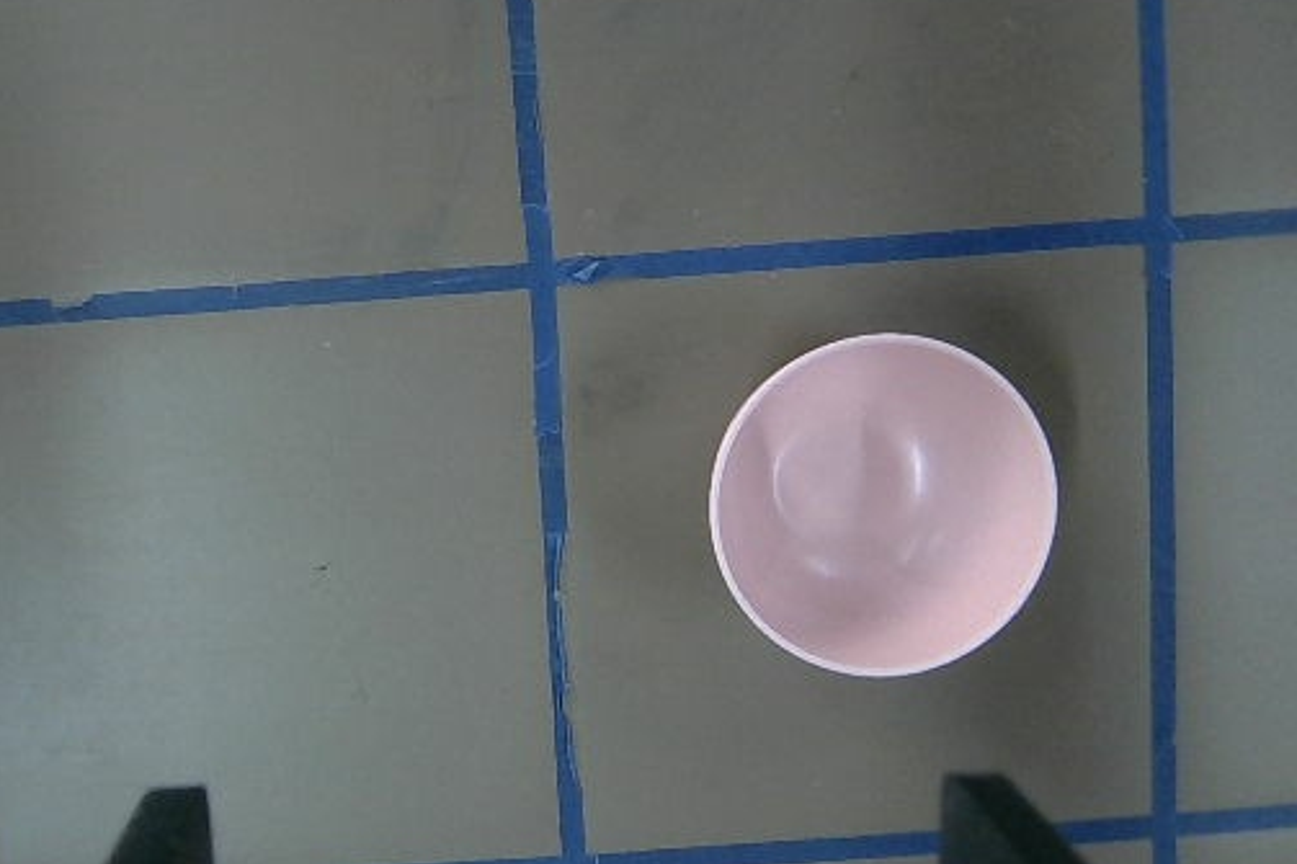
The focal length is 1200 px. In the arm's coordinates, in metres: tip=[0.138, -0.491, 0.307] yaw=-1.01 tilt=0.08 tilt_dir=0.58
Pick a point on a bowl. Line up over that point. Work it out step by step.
Bowl: at (888, 506)
Going straight down, the gripper lands at: (520, 507)
Error right in the image: about 0.140 m
Error up in the image: about -0.002 m
Image right, in the arm's axes = (cos(yaw), sin(yaw)) = (cos(-1.01), sin(-1.01)) = (0.532, -0.847)
Image up, in the arm's axes = (-sin(yaw), cos(yaw)) = (0.847, 0.532)
Move = error right * image right + error up * image up = 0.140 * (0.532, -0.847) + (-0.002) * (0.847, 0.532) = (0.073, -0.120) m
Target = tip + move = (0.138, -0.491) + (0.073, -0.120) = (0.211, -0.611) m
Distance to move = sqrt(0.073^2 + (-0.120)^2) = 0.140 m
Already lined up (within 0.02 m)? 0.140 >= 0.02, so no
